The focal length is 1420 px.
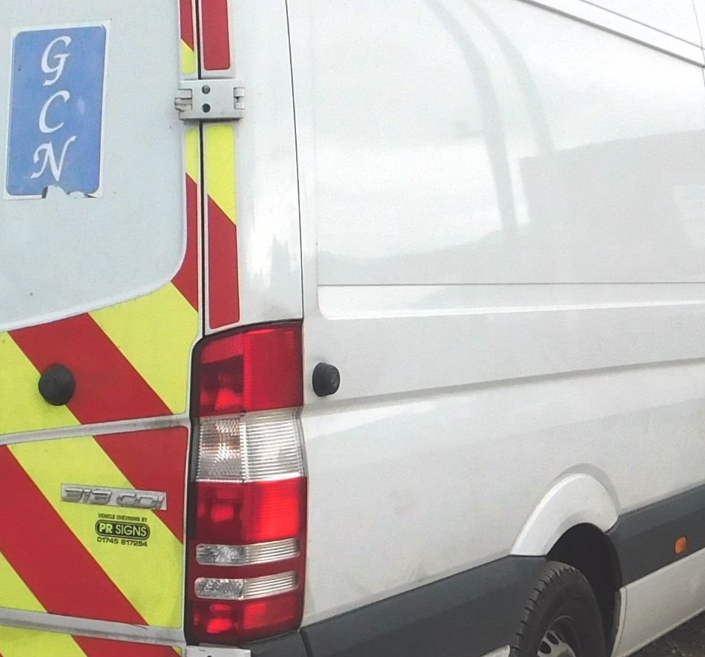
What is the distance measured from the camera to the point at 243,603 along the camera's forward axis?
248cm

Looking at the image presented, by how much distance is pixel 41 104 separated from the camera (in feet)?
8.56

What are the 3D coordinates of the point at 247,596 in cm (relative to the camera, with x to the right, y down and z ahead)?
(-19, 47, 248)

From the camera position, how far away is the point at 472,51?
3.23 meters

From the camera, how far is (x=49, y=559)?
8.45 feet

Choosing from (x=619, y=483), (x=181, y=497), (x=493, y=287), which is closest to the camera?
(x=181, y=497)

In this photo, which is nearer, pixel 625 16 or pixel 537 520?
pixel 537 520

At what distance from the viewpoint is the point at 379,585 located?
9.15 ft

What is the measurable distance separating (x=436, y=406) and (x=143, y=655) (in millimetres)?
826

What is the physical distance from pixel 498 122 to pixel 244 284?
1.05 metres

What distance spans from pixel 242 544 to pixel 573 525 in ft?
4.29

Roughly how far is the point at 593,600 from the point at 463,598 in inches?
29.0

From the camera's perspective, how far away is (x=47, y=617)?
2576mm

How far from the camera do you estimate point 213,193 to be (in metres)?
2.48

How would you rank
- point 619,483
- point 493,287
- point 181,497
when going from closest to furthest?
1. point 181,497
2. point 493,287
3. point 619,483

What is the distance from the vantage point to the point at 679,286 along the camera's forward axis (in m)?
4.14

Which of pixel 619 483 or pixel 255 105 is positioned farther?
pixel 619 483

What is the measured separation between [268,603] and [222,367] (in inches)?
16.9

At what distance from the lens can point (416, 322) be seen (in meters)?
2.89

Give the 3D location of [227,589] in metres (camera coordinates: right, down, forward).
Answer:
(-0.22, 0.46, 2.47)

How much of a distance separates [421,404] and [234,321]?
1.95 feet

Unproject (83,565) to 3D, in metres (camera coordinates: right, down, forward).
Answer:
(-0.49, 0.43, 2.55)
